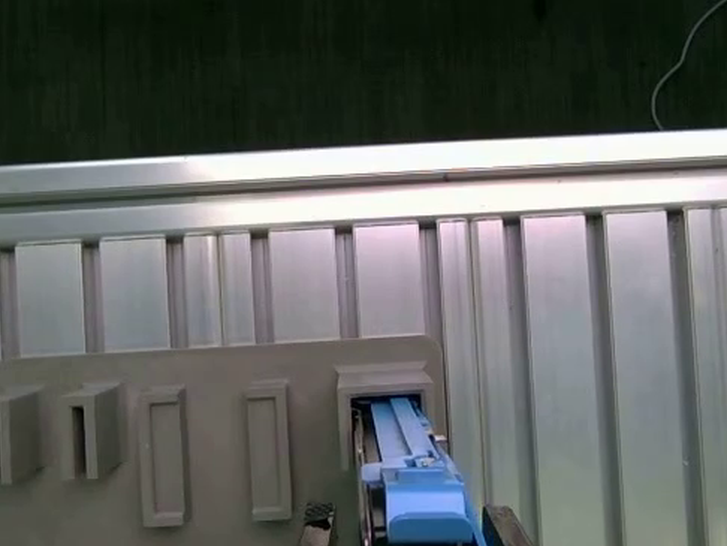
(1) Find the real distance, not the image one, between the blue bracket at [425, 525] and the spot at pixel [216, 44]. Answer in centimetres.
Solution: approximately 115.0 centimetres
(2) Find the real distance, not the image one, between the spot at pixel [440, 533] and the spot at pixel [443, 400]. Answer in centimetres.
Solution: approximately 15.7 centimetres
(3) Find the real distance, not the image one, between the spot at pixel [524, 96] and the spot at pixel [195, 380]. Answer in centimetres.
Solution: approximately 100.3 centimetres
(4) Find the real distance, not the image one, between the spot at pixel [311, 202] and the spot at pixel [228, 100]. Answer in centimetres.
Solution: approximately 91.7 centimetres
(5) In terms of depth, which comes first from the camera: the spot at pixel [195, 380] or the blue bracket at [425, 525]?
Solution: the blue bracket at [425, 525]
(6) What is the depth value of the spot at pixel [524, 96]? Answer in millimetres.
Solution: approximately 1113 millimetres
